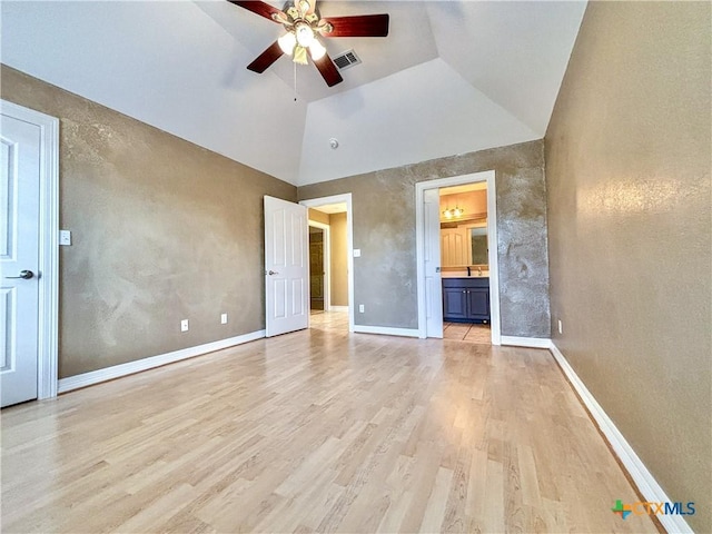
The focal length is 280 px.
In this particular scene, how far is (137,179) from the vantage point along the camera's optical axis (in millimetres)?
2637

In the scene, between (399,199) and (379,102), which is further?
(399,199)

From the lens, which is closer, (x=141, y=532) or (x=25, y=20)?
(x=141, y=532)

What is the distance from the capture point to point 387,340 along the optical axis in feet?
11.9

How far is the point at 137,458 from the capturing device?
1335 millimetres

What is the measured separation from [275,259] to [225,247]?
725 mm

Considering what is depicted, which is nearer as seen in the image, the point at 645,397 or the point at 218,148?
the point at 645,397

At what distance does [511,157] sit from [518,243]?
39.2 inches

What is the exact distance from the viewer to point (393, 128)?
11.3 feet

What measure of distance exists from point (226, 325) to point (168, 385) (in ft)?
3.99

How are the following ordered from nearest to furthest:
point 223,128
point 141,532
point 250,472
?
1. point 141,532
2. point 250,472
3. point 223,128

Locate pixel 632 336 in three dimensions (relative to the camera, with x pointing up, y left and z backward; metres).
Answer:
(-0.29, -1.16, -1.18)

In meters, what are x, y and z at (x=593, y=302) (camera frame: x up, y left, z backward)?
(-0.20, -1.38, -1.64)

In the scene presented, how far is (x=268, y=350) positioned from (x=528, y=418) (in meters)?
2.56

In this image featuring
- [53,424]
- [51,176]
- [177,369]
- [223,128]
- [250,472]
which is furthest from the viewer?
[223,128]

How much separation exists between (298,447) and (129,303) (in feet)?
7.24

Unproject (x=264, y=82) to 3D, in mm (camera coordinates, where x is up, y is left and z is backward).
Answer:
(1955, 975, -2988)

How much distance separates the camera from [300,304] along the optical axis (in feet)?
14.6

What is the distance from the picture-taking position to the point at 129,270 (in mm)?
2576

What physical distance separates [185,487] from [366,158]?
376 centimetres

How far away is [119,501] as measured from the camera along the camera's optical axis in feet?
3.53

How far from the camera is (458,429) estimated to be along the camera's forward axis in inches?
60.5

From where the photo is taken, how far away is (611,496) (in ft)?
3.47
